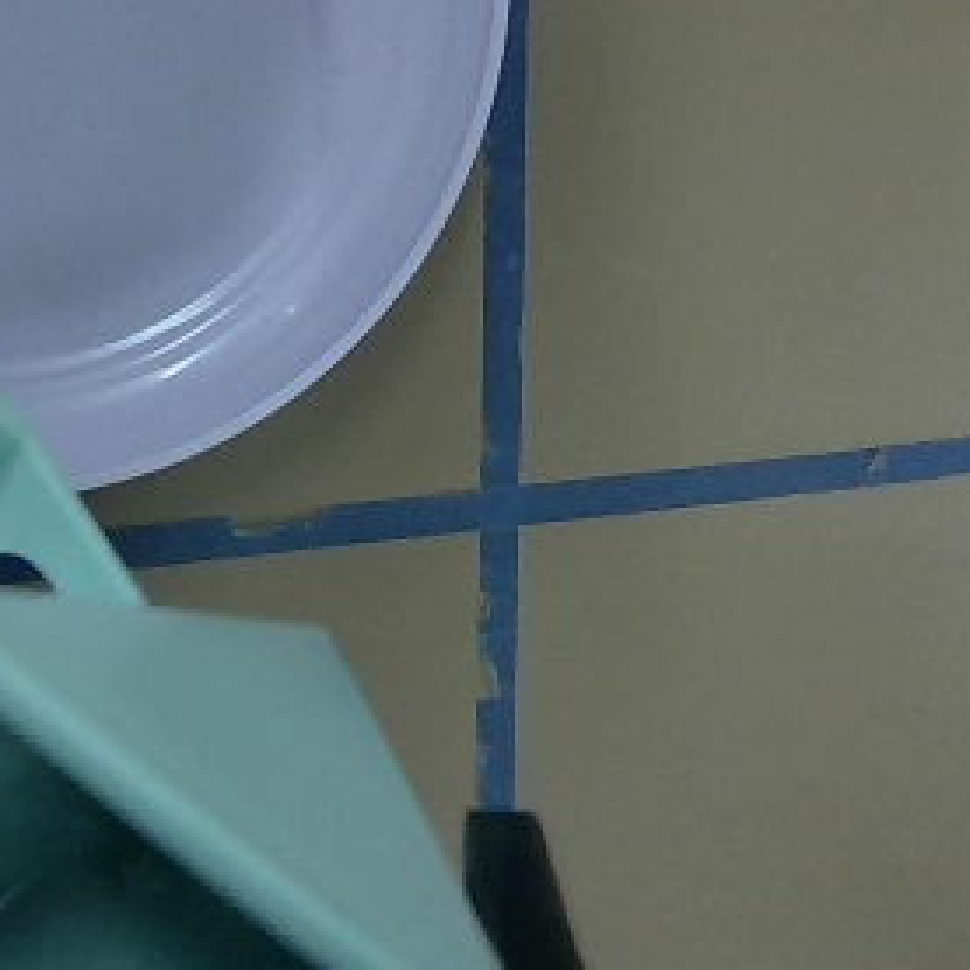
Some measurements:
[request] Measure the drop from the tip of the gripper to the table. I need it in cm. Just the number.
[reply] 18.3
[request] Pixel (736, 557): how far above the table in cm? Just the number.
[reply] 0.0
